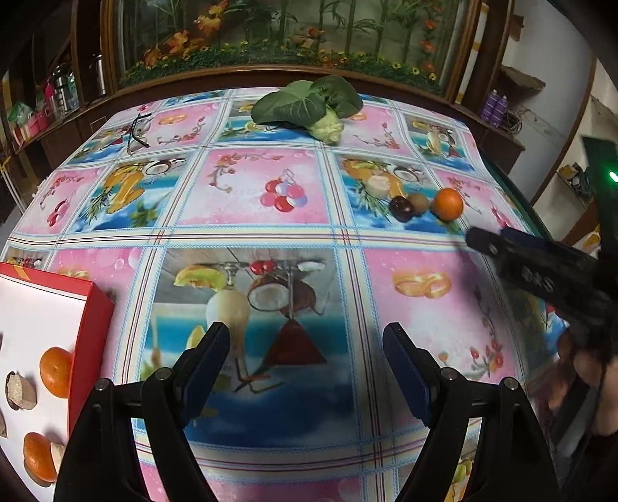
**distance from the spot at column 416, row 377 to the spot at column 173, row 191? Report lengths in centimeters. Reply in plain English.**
From the spot at column 416, row 377 to the spot at column 173, row 191 it is 22.1 cm.

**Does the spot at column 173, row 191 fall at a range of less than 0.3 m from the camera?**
yes

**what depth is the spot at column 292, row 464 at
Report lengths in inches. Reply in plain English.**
Seen from the camera, the spot at column 292, row 464 lies at a depth of 3.3 in.

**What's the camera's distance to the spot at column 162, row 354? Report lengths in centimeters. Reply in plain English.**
From the lens, the spot at column 162, row 354 is about 10.7 cm away.

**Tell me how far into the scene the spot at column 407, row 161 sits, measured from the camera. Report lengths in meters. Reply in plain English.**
Seen from the camera, the spot at column 407, row 161 lies at a depth of 0.263 m.

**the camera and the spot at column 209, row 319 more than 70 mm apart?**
yes

